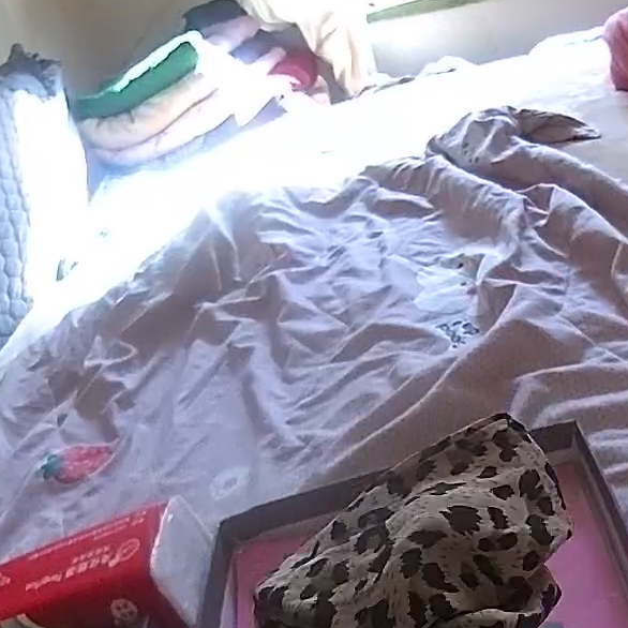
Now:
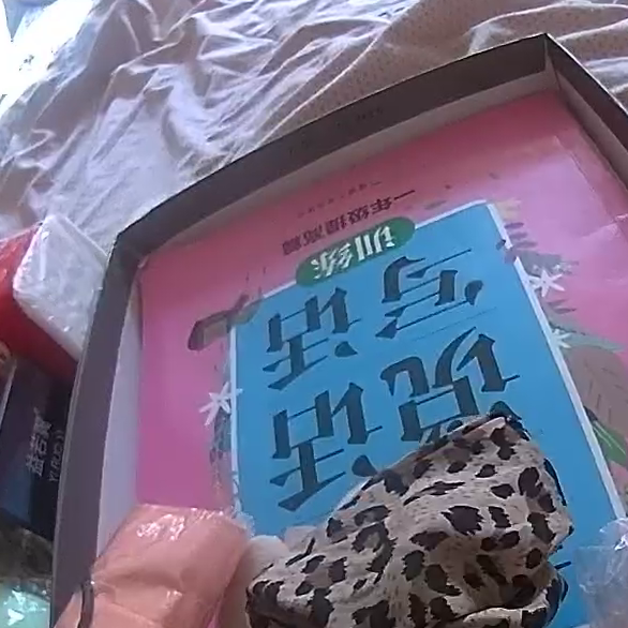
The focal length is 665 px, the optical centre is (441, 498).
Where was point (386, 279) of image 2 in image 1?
hidden
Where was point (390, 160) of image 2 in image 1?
hidden
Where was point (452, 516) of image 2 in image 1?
moved
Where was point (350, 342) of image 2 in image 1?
out of view
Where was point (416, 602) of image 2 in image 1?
moved
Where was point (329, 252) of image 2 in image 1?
hidden
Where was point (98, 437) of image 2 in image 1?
out of view
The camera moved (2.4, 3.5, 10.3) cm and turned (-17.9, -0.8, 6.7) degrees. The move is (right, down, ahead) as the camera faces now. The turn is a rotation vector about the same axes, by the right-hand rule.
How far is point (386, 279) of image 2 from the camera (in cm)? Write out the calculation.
Match in image 1: hidden, so can't triangulate
Depth ≈ 23.3 cm
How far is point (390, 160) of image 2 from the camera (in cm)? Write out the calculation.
Match in image 1: hidden, so can't triangulate
Depth ≈ 26.4 cm
